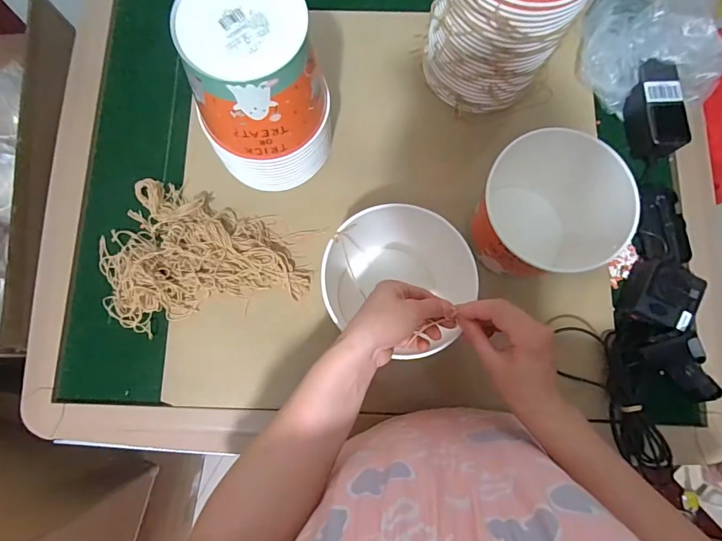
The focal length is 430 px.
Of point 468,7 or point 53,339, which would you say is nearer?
point 468,7

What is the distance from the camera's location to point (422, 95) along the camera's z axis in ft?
2.101

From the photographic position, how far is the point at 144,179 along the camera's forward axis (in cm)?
59.4

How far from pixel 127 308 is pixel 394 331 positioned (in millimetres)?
383

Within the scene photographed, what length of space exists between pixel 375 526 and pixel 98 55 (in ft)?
2.401

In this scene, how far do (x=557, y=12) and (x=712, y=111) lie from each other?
2.243 ft

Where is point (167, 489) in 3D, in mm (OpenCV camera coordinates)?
(-371, 417, 787)

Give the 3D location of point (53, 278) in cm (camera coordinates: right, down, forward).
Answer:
(-41.8, 1.1, 55.6)

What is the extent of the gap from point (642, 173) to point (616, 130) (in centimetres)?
7.6

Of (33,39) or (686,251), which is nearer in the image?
(686,251)

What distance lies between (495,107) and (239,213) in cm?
39.6

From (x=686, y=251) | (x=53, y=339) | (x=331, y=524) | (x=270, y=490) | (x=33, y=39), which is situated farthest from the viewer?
(x=33, y=39)

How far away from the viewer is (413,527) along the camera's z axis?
0.267 meters

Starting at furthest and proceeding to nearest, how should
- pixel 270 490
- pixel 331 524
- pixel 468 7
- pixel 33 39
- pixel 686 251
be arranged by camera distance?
pixel 33 39, pixel 686 251, pixel 468 7, pixel 270 490, pixel 331 524

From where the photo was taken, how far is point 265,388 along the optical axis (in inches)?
21.90

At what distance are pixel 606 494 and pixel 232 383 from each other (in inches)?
16.57

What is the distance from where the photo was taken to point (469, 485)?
0.326 metres

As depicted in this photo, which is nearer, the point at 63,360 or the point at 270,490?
the point at 270,490

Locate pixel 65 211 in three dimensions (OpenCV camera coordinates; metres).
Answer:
(-0.415, -0.082, 0.575)

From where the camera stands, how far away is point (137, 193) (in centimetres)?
58.9

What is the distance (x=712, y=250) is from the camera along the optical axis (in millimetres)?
611

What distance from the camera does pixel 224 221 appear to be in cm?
58.1

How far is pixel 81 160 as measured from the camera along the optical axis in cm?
59.5
